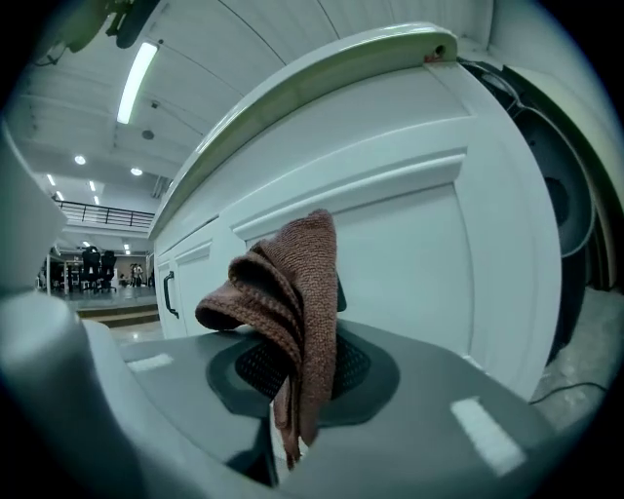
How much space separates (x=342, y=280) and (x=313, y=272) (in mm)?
39

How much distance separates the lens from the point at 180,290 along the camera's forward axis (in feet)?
0.920

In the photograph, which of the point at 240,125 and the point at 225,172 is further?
the point at 225,172

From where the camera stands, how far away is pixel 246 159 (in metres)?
0.177

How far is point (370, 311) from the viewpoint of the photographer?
10.0cm

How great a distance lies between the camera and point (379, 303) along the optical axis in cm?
9.7

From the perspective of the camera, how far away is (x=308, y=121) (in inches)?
5.28

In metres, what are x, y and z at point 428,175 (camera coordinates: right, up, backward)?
(0.079, 0.046, -0.079)

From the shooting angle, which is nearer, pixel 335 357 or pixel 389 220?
pixel 335 357

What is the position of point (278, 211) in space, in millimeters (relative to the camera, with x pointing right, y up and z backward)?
(-30, 29, -132)

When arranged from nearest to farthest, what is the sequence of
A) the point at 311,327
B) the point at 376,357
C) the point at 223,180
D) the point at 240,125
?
the point at 376,357 → the point at 311,327 → the point at 240,125 → the point at 223,180

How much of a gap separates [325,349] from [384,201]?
0.338 ft

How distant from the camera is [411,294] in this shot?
87 mm

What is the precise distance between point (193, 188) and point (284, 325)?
1.098ft

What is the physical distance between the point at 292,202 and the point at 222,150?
0.570 feet

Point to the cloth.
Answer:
[292, 291]

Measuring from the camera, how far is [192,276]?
0.808 ft

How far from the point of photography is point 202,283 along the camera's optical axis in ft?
0.737
